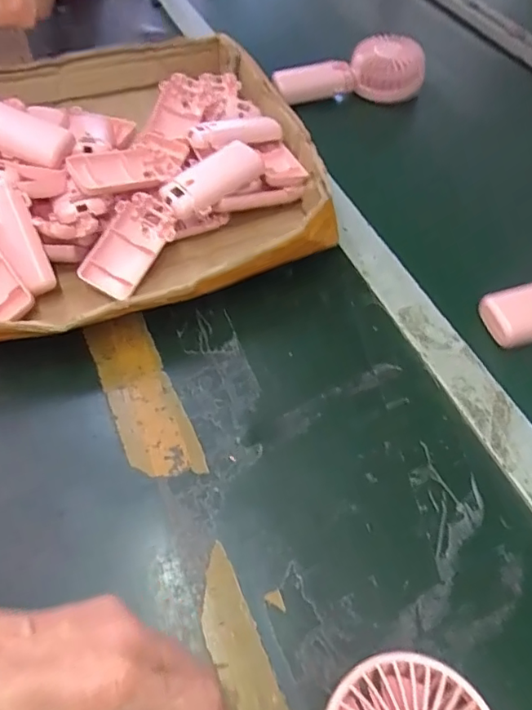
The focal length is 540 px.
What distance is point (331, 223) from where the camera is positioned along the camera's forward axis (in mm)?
469

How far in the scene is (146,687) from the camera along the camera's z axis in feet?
0.679

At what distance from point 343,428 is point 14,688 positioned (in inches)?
10.03

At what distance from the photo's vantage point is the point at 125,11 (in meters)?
0.935

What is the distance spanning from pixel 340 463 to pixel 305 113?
1.669ft

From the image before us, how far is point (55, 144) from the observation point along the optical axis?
0.493m

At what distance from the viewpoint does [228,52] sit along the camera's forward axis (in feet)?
2.164

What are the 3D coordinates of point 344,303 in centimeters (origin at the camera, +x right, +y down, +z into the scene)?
(6.9, -4.5, 47.2)

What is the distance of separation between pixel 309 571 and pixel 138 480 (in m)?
0.131

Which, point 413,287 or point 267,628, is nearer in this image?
point 267,628

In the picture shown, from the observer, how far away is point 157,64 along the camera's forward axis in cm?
66.8

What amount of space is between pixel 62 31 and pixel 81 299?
2.270 ft

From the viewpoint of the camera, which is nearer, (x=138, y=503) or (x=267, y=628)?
(x=267, y=628)

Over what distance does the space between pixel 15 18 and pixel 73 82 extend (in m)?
0.085

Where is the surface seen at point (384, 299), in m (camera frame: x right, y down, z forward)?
(0.105, -0.049, 0.478)

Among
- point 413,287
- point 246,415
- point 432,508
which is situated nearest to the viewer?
point 432,508

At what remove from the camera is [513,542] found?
352mm

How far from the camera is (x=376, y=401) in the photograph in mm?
413

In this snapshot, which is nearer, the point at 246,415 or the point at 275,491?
the point at 275,491

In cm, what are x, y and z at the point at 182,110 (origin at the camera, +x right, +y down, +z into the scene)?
(-8.8, -25.8, 57.1)

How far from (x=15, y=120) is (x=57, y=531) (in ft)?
1.205

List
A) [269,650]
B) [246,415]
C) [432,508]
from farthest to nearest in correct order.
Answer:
[246,415] > [432,508] > [269,650]

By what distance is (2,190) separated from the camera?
42.8cm
